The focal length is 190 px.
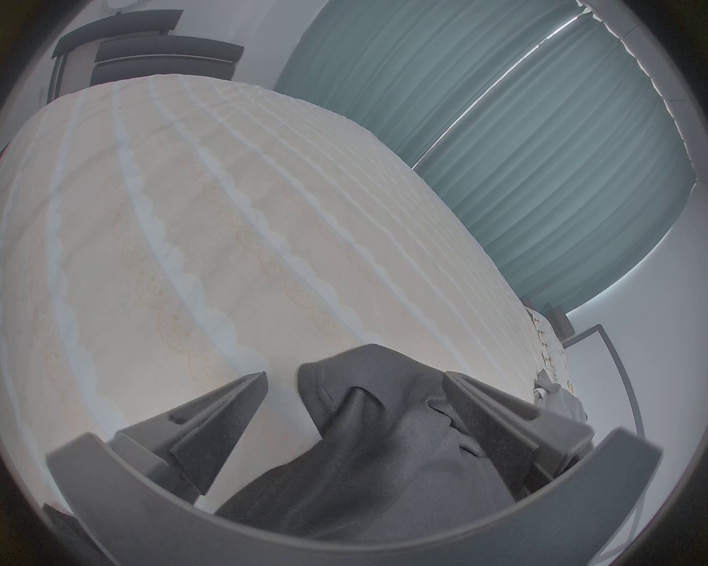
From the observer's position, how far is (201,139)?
0.152m

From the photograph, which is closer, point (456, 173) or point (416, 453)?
point (416, 453)

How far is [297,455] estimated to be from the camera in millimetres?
78

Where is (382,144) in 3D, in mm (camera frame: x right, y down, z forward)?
(156, -746, 887)

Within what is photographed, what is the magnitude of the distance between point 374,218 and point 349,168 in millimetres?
150

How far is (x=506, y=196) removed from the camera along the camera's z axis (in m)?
1.002

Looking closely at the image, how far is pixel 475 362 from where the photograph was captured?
0.757 ft

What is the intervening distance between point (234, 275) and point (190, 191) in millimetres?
90

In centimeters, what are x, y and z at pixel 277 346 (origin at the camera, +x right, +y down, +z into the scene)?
(-4.5, 3.8, 10.7)

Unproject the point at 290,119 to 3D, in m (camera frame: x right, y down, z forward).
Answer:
(-0.142, -0.374, 0.342)

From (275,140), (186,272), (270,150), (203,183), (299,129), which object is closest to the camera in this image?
(186,272)

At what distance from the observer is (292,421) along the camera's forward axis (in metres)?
0.088

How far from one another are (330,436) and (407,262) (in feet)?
0.734

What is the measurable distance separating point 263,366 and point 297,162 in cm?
26.1

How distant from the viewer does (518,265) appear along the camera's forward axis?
45.43 inches

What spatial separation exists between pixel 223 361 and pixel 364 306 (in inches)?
4.52

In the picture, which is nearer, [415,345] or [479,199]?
[415,345]

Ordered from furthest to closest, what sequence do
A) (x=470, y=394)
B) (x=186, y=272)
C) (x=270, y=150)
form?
1. (x=270, y=150)
2. (x=186, y=272)
3. (x=470, y=394)

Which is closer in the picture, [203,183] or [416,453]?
[416,453]

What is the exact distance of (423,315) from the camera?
0.692 feet

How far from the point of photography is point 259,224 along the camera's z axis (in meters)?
0.146

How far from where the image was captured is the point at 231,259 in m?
0.117

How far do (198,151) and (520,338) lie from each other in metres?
0.865
